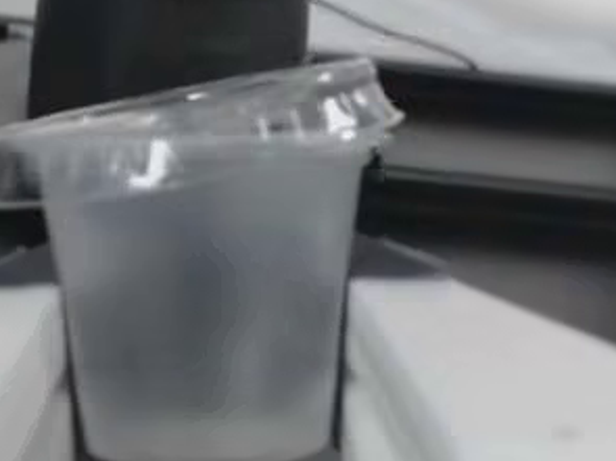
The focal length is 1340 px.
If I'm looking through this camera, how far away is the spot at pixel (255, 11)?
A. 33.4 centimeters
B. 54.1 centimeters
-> B
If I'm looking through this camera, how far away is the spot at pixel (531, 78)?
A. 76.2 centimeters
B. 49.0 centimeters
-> A
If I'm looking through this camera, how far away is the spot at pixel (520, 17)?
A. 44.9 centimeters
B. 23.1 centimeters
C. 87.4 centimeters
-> C
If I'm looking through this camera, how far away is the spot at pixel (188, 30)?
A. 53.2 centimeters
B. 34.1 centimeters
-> A
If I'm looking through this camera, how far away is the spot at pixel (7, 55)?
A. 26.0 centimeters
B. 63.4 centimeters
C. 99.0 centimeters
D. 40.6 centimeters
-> B
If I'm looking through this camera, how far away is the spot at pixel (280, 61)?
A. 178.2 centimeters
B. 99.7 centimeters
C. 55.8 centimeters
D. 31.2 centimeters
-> C
